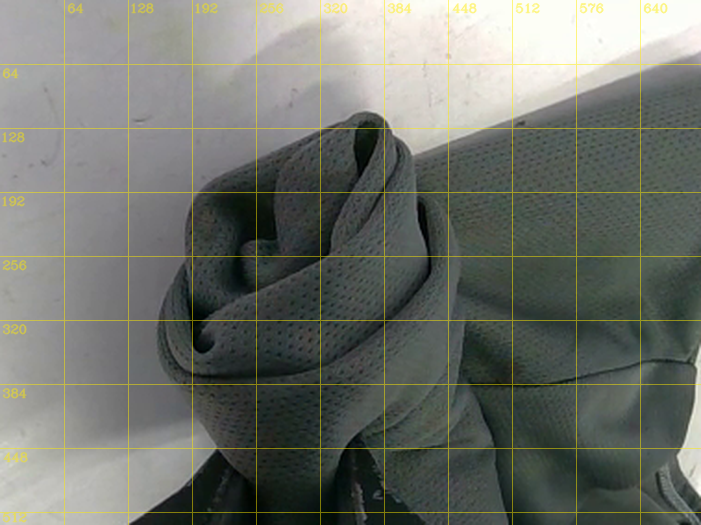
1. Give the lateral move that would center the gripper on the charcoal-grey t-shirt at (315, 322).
0.4 cm to the right
